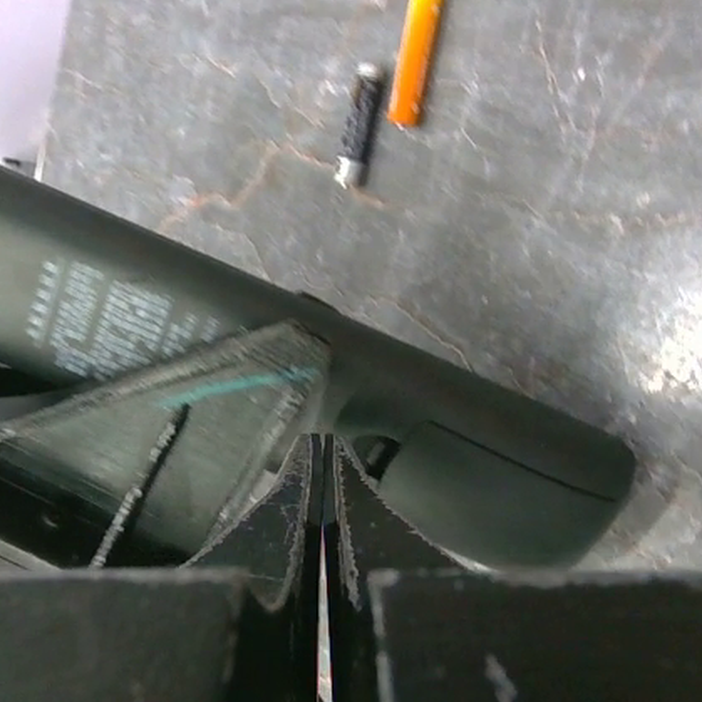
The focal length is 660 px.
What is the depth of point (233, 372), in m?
0.147
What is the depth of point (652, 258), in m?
0.168
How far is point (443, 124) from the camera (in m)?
0.216
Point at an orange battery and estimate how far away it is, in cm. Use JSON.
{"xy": [424, 4], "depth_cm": 20.9}
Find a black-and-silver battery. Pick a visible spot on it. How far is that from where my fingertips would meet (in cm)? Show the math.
Where the fingertips would meet: at (320, 450), depth ≈ 14.9 cm
Black-and-silver battery: at (369, 84), depth ≈ 23.0 cm
Forward = object depth − fingertip depth = 23.0 − 14.9 = 8.1 cm
Right of the fingertips ≈ 1.6 cm
Down from the fingertips ≈ -11.9 cm
Straight-line distance = √(forward² + right² + down²) = √(8.1² + 1.6² + (-11.9)²) = 14.5 cm
